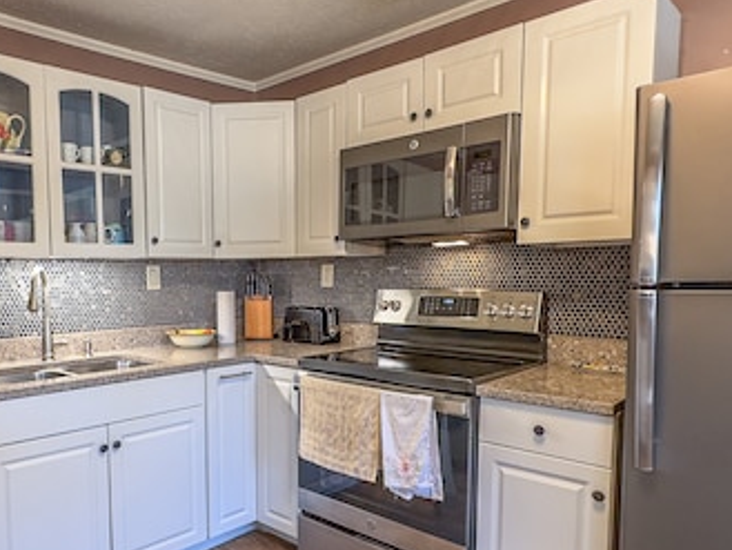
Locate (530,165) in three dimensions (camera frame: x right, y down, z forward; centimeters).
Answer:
(52, -35, 220)

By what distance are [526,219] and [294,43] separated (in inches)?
55.8

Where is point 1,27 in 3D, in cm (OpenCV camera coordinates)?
(-149, -101, 221)

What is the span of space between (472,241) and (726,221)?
113 cm

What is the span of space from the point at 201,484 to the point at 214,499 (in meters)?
0.11

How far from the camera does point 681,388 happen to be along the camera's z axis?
5.06 feet

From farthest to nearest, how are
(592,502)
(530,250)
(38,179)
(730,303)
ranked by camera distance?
(530,250) > (38,179) > (592,502) > (730,303)

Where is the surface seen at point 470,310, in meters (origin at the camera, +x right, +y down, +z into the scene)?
(0.39, 0.16, 2.55)

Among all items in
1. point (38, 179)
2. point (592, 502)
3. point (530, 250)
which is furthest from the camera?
point (530, 250)

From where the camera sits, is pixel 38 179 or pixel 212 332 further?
pixel 212 332

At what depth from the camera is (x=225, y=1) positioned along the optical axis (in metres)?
2.33

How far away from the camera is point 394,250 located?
2.86 m

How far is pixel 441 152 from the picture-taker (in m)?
2.34

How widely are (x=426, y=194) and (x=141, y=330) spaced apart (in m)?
1.48

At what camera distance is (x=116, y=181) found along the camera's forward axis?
245cm

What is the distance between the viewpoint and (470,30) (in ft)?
8.64

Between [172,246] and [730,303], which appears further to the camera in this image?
[172,246]

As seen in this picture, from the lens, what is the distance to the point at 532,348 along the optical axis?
2.41 metres

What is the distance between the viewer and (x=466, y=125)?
230 cm

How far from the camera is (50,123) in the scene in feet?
7.09

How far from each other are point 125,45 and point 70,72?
1.50ft

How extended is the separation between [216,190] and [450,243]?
3.69 ft

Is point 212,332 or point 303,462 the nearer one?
point 303,462
